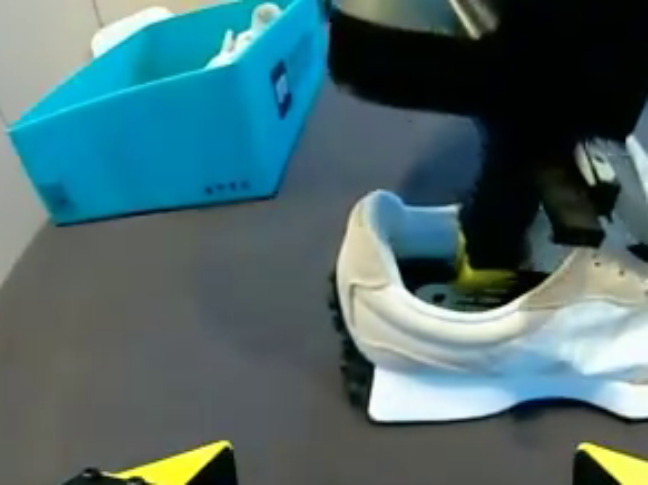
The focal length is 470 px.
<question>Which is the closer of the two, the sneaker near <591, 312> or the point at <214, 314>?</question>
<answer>The sneaker near <591, 312>, I think.</answer>
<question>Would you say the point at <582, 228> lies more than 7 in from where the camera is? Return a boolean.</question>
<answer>False</answer>
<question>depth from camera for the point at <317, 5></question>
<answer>Looks like 25.3 in.</answer>
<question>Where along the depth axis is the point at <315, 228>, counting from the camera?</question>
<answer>Maybe 16.0 in.</answer>
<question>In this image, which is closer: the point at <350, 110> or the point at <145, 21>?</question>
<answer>Going with the point at <350, 110>.</answer>
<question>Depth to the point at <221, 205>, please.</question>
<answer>18.4 in, roughly.</answer>
